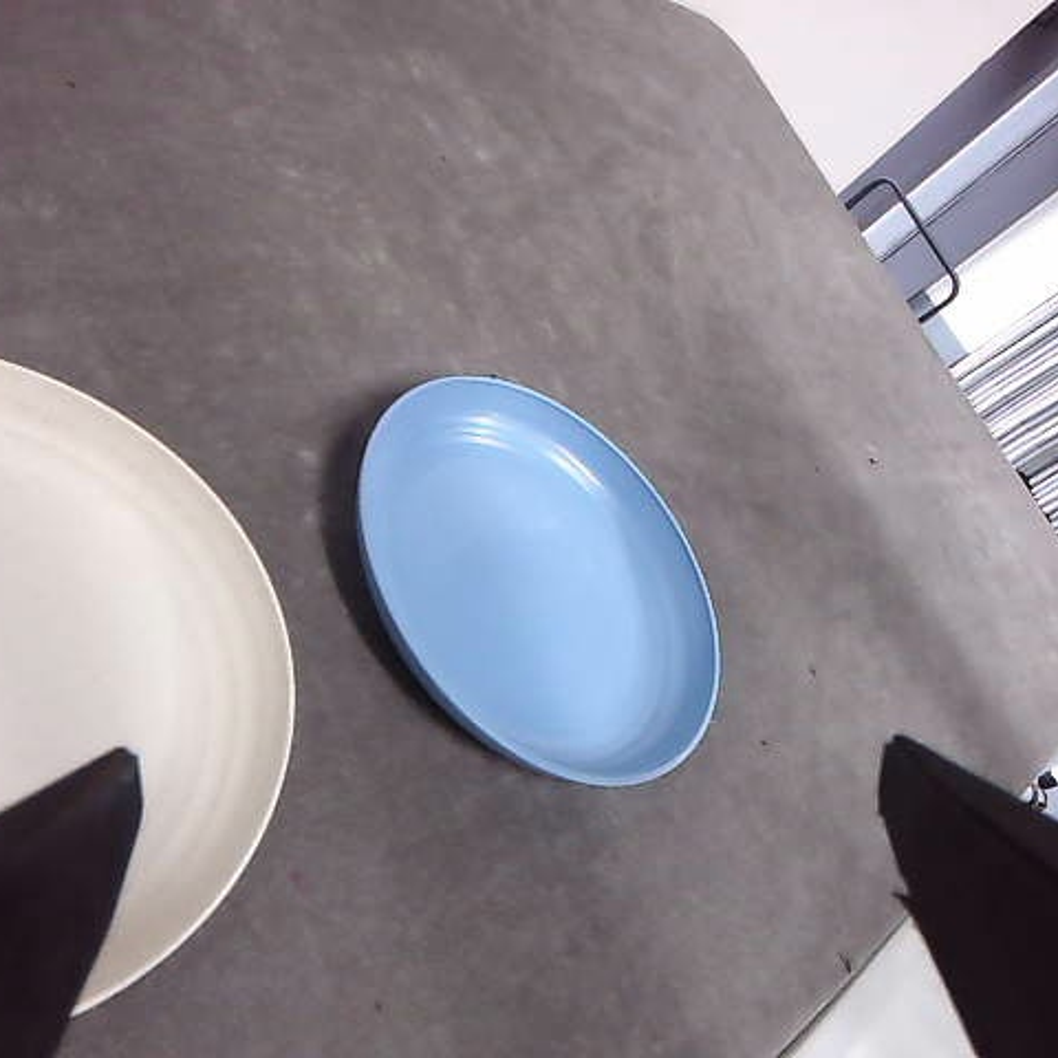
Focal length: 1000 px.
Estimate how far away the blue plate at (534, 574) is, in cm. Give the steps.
Actual span ≈ 19.3 cm
Edges: (398, 399), (673, 766)
Apparent span = √((673 − 398)² + (766 − 399)²) = 459 px
Depth = focal length × actual span / apparent span = 1000 × 19.3 / 459 = 42.0 cm
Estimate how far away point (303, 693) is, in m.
0.36
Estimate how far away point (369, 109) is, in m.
0.58
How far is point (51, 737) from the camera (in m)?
0.30
